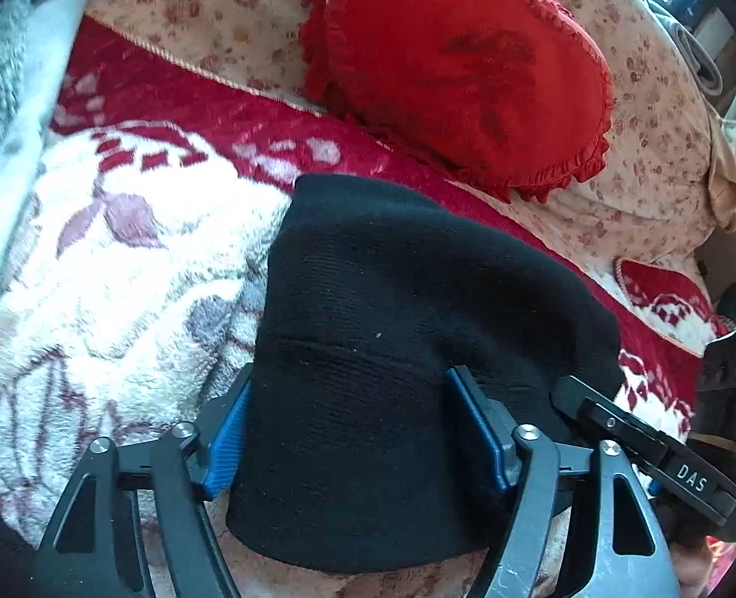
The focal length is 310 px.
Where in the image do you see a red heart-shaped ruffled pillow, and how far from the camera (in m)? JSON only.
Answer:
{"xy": [463, 72], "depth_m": 0.237}

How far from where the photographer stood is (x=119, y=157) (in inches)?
5.81

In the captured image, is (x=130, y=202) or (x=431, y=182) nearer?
(x=130, y=202)

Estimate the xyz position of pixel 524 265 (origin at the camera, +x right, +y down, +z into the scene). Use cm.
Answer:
(7.0, -1.5, 12.6)

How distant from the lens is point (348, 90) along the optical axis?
27.5 centimetres

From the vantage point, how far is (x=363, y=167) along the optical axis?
0.724ft

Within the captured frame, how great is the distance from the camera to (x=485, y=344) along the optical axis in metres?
0.123

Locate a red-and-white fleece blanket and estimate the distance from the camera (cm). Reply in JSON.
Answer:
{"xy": [122, 247], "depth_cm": 12.4}

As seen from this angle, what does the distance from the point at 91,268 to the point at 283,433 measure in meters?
0.132

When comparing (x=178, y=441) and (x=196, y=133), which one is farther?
(x=196, y=133)

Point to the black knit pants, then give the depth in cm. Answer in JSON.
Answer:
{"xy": [384, 348], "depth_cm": 10.2}

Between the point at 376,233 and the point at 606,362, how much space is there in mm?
164

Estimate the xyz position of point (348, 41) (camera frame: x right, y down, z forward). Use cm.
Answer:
(-1.6, -25.4, 22.8)

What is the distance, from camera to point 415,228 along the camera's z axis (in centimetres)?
11.5

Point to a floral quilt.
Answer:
(659, 131)

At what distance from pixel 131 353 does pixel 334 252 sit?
0.101 m

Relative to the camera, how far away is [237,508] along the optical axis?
75 mm

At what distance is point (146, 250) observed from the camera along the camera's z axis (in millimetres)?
128

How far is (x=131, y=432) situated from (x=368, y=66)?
0.341 m

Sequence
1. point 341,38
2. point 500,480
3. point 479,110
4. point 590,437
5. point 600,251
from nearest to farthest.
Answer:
point 500,480 < point 590,437 < point 341,38 < point 479,110 < point 600,251

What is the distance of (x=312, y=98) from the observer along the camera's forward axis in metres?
0.307
